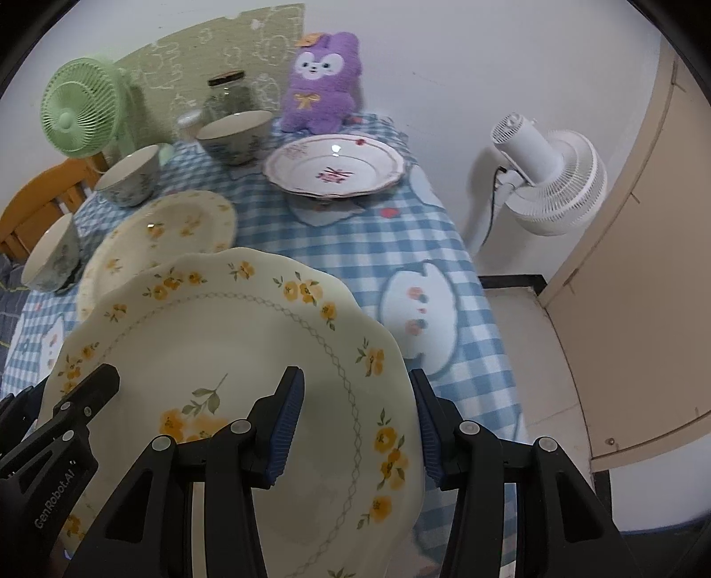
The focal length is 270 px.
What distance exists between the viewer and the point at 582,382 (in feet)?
2.759

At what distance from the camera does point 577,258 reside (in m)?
0.837

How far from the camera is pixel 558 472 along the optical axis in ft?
0.159

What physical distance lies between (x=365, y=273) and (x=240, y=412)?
0.160m

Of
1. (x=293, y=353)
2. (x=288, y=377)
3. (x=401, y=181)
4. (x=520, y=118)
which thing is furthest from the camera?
(x=520, y=118)

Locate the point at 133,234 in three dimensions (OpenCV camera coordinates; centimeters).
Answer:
(-26.7, -8.6, 24.5)

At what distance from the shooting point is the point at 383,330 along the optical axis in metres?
0.117

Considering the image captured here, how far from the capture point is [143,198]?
1.029 feet

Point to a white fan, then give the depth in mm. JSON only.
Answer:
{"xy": [551, 177], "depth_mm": 417}

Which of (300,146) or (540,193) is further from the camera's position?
(540,193)

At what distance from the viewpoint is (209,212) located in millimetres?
248

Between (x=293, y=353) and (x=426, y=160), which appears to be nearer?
(x=293, y=353)

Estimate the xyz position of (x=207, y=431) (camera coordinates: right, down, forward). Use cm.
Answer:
(-7.3, 6.3, 11.2)

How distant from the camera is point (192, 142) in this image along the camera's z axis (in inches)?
16.56

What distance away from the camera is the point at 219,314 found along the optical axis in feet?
0.492

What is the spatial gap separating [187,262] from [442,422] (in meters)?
0.166

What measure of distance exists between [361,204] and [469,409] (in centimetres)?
24.0

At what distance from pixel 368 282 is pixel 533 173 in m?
0.488
